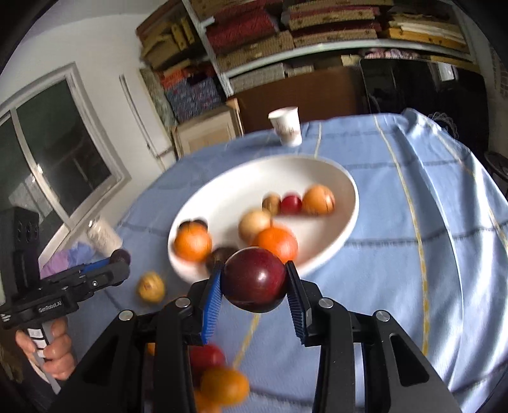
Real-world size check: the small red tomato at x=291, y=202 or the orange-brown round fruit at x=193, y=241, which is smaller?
small red tomato
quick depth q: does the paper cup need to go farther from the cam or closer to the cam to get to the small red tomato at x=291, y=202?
closer
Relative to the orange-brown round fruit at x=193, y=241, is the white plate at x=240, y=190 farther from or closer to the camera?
farther
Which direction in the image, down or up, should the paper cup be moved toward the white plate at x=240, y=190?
down
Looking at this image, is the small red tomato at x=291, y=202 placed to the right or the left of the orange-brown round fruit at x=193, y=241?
right
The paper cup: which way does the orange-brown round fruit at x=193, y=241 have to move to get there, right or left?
right
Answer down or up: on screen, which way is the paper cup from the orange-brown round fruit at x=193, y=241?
up
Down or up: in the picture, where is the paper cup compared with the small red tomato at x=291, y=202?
up
